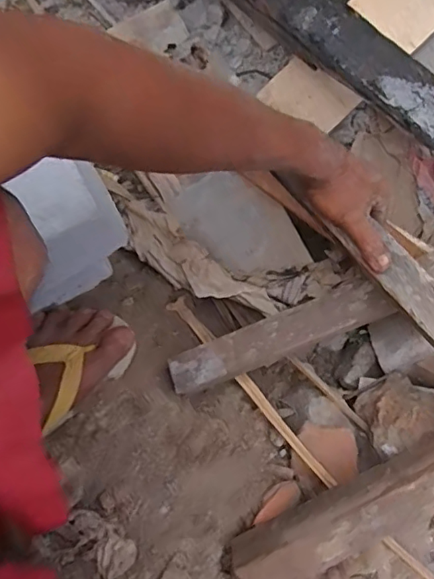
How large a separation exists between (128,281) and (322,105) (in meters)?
0.319

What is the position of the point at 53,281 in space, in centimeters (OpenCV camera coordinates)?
(-13.9, -0.7, 52.6)

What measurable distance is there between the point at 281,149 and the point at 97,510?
1.300ft

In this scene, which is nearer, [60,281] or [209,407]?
[60,281]

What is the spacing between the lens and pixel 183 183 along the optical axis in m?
0.671

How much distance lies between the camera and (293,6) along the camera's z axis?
532mm

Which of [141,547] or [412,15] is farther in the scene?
[412,15]

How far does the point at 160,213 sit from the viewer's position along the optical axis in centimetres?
64.2

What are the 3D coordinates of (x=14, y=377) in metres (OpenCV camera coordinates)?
(-0.082, 0.038, 0.253)

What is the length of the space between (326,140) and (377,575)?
47.0 centimetres

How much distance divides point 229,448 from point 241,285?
0.588 feet

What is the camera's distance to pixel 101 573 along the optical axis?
1.772ft

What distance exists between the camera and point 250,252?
2.134 feet

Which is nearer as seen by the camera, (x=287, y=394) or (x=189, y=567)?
(x=189, y=567)

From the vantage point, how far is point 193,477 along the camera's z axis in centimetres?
57.2

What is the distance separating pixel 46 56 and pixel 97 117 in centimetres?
3.1

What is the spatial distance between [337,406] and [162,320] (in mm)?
221

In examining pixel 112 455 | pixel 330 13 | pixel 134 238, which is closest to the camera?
pixel 330 13

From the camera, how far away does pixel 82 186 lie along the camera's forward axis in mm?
462

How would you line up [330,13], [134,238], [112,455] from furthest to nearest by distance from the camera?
[134,238] → [112,455] → [330,13]

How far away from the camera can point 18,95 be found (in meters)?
0.225

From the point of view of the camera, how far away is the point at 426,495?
491 millimetres

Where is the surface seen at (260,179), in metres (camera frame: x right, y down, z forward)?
(0.056, -0.128, 0.623)
